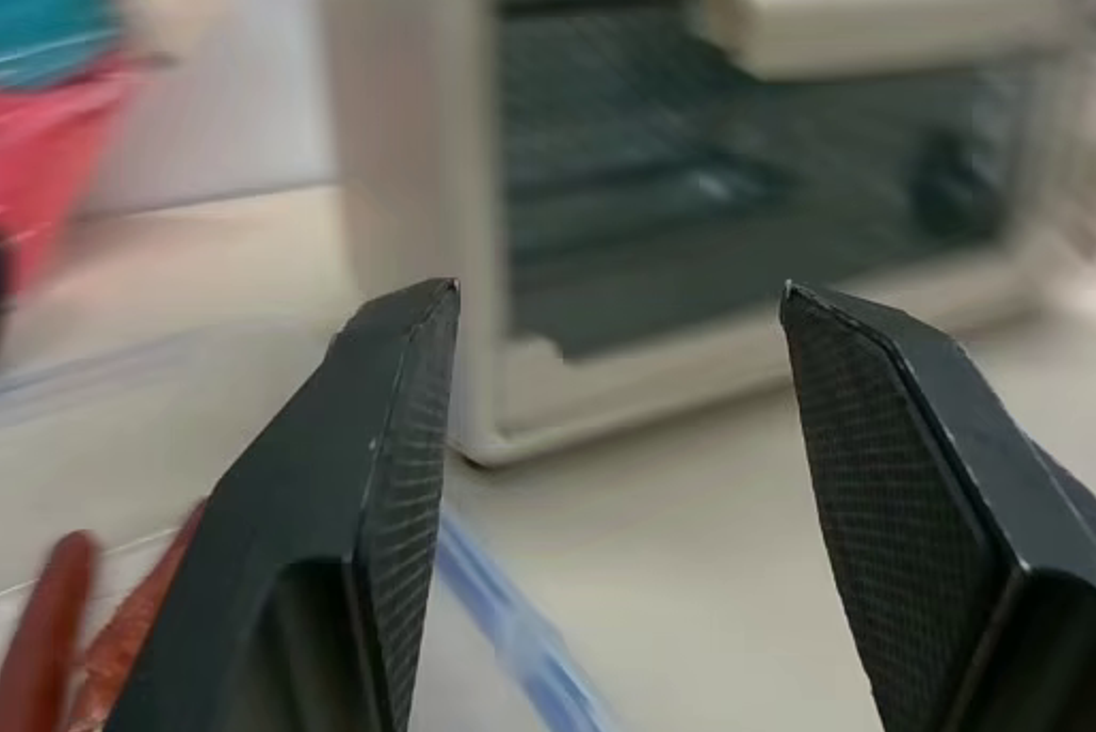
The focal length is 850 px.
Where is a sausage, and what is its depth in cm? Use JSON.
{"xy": [20, 724], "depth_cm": 19.6}
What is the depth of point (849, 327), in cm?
8.2
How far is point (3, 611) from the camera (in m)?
0.240
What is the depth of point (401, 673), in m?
0.070
